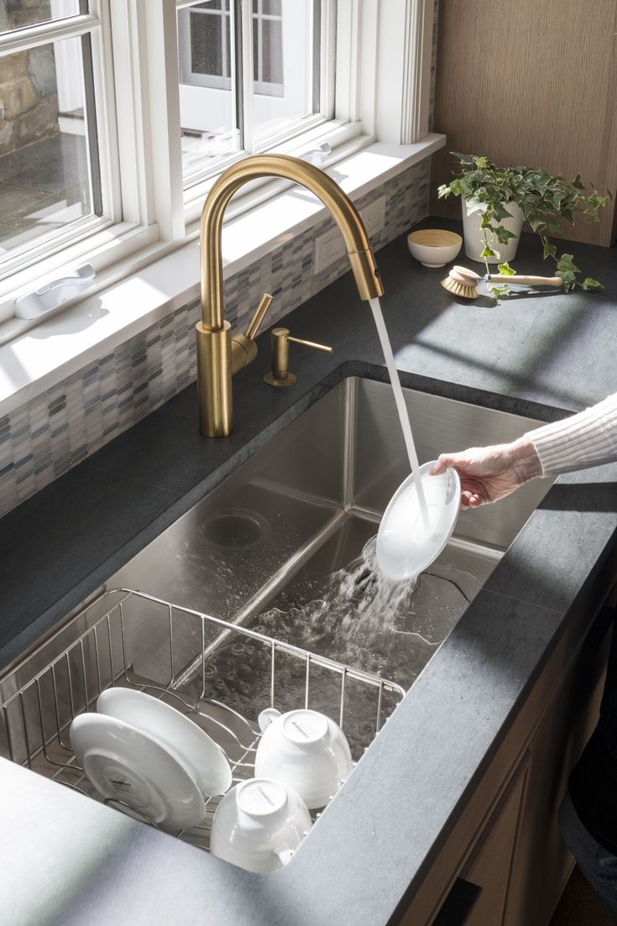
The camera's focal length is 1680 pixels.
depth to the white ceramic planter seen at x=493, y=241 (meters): 2.793
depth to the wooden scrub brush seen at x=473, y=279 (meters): 2.690
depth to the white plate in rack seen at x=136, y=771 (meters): 1.802
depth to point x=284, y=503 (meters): 2.433
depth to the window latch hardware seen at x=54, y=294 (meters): 2.165
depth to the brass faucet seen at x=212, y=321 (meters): 2.196
